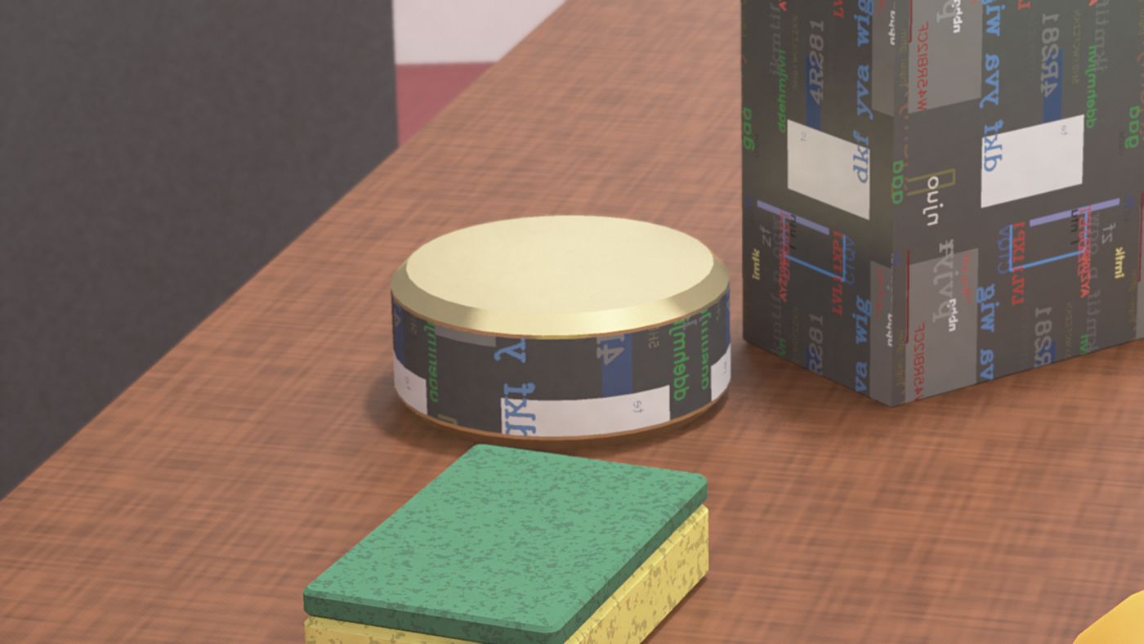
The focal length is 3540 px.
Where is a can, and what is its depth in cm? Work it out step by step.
Position in the image: (561, 331)
Edges: (392, 332), (730, 332)
Apparent span = 730 - 392 = 338 px
True span: about 8.4 cm
Depth = focal length * true span / apparent span = 3540 * 8.4 / 338 = 88.0 cm
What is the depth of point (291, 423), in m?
0.882
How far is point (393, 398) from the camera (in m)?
0.898
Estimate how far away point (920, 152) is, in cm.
86.5
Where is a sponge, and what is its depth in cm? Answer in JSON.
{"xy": [520, 556], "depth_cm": 73.9}
